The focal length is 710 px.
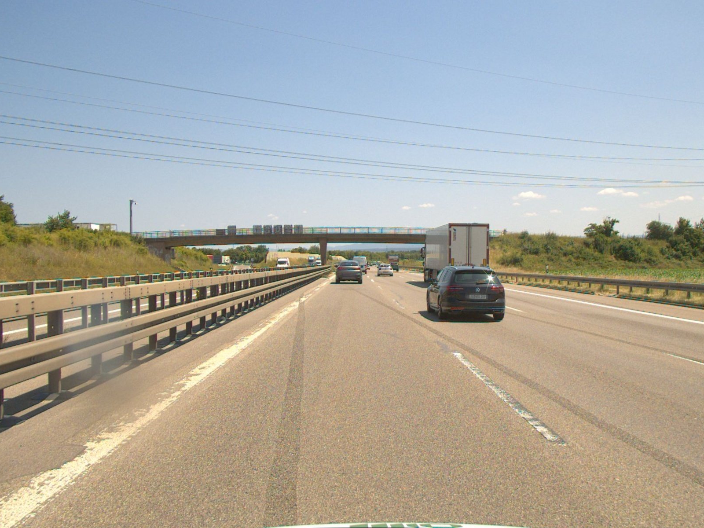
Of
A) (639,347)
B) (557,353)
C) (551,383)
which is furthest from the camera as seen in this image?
(639,347)

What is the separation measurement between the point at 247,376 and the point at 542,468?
5107 mm

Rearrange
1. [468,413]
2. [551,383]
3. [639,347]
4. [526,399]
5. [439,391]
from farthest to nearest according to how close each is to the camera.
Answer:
[639,347]
[551,383]
[439,391]
[526,399]
[468,413]

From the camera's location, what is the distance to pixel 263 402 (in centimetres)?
773

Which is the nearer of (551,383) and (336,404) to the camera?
(336,404)

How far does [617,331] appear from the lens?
52.9ft

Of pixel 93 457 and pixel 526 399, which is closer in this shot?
pixel 93 457

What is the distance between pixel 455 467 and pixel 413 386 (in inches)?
139

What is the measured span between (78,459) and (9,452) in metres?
0.73

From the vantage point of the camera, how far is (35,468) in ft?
17.5

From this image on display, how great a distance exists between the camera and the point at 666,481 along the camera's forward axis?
496cm

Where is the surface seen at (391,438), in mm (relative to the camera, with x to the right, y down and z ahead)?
(341, 1448, 6184)

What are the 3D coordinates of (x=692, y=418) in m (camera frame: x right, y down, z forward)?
(3.39, 1.47, 7.01)

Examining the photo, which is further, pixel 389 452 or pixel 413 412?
pixel 413 412

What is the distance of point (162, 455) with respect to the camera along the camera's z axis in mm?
5623

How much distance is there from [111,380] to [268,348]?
3689 mm

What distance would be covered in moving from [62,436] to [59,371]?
210cm

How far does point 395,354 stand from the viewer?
11859mm

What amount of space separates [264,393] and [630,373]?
5192 mm

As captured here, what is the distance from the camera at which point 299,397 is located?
8016 millimetres

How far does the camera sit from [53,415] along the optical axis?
7194mm

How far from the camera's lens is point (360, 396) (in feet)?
26.8

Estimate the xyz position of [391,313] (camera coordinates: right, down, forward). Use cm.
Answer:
(120, 141, 2139)
